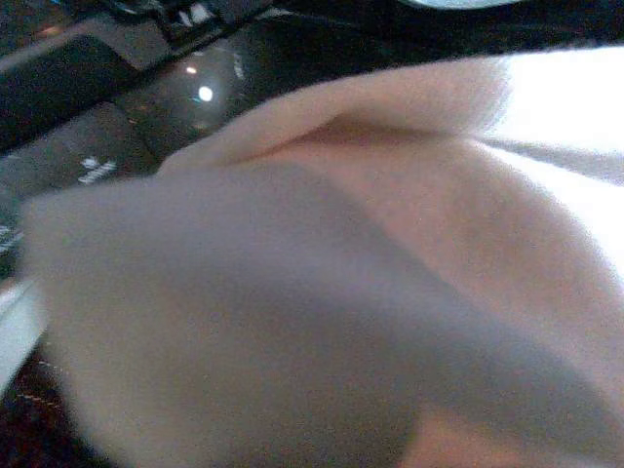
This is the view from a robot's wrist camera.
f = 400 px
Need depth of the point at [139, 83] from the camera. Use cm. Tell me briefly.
It's 25.6 cm away.
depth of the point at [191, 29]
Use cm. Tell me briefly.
It's 25.7 cm away.
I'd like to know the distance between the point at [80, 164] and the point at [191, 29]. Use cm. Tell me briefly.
Close to 11.5 cm.
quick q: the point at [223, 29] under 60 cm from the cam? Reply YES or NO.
YES.
